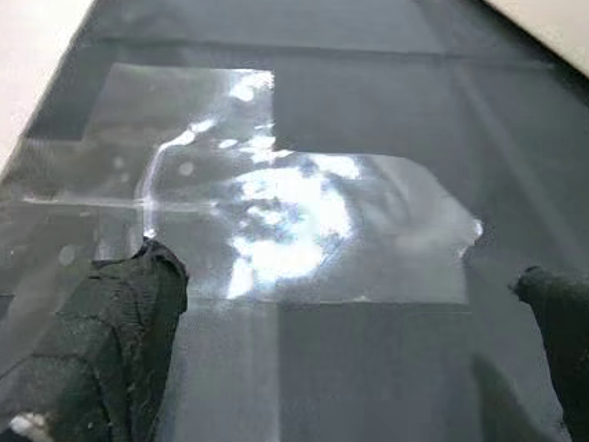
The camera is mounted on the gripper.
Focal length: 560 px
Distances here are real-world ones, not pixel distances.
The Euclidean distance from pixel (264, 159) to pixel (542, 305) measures 10 centimetres.
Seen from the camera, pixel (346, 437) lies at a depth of 11 centimetres.
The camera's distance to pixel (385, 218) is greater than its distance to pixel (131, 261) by 6 centimetres.
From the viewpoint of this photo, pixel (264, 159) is 17 centimetres away.
